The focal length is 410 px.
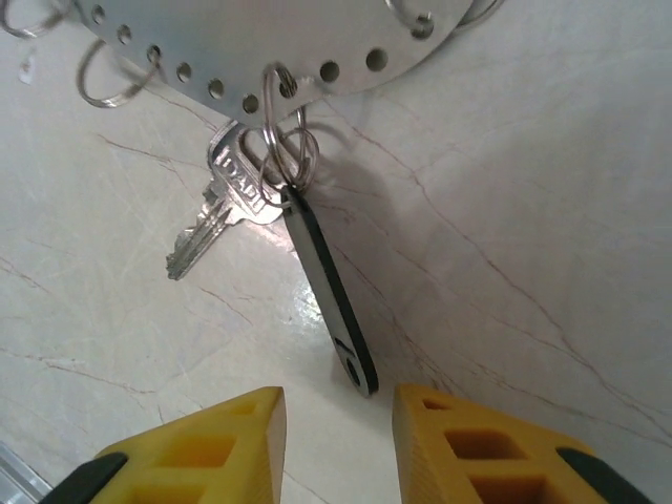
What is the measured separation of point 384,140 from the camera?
85 mm

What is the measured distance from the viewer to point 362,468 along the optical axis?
10.8cm

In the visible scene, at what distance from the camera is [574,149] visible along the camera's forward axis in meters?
0.073

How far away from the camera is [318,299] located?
0.095 m

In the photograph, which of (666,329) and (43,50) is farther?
(43,50)

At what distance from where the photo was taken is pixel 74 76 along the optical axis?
0.114 meters

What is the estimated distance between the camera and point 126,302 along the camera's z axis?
128 millimetres

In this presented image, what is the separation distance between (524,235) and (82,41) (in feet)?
0.399

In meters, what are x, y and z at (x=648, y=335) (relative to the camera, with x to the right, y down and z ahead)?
(0.058, 0.015, 0.075)

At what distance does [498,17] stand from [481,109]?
16mm

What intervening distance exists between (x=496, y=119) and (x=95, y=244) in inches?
4.65

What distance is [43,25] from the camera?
0.114 metres

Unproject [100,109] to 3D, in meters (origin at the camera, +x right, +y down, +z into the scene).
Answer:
(-0.064, -0.040, 0.114)

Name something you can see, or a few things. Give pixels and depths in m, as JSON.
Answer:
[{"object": "silver key", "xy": [215, 215], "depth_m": 0.107}]

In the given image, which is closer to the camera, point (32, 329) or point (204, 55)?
point (204, 55)

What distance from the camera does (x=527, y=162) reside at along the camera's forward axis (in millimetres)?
76

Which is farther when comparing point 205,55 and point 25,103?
point 25,103
